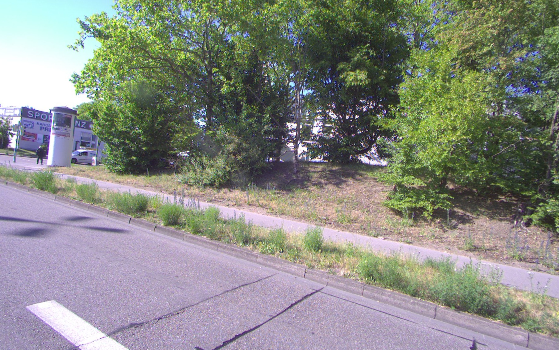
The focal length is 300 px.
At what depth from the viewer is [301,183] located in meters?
13.5

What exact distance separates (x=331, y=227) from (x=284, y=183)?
4447 mm

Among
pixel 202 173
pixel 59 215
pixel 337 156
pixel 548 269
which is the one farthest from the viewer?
pixel 337 156

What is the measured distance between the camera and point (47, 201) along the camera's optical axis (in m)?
9.53

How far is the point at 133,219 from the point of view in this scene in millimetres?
7681

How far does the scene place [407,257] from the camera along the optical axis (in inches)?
234

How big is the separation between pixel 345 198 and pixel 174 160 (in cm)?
907

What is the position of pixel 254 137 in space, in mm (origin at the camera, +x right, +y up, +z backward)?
(-1342, 1885, -15974)

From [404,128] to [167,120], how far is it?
1234 centimetres

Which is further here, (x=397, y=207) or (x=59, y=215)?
(x=397, y=207)

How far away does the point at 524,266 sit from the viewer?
278 inches

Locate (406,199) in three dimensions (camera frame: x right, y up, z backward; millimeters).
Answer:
(4277, -788, -10340)

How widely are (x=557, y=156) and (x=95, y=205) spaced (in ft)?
42.0

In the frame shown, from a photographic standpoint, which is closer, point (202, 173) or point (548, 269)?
point (548, 269)

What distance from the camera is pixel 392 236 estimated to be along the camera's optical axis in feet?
28.6

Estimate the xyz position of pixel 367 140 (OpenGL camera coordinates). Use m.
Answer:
(4.87, 1.83, -16.91)

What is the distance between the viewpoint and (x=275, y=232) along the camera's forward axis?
7324mm

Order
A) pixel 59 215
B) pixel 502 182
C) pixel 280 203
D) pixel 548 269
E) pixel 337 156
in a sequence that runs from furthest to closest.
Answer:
pixel 337 156 → pixel 280 203 → pixel 502 182 → pixel 59 215 → pixel 548 269

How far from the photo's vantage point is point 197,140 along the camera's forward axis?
1569cm

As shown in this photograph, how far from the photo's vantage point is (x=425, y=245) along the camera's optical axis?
26.8 feet

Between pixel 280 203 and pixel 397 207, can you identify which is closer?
pixel 397 207

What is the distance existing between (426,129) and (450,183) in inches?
163

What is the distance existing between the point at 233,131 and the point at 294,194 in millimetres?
4418
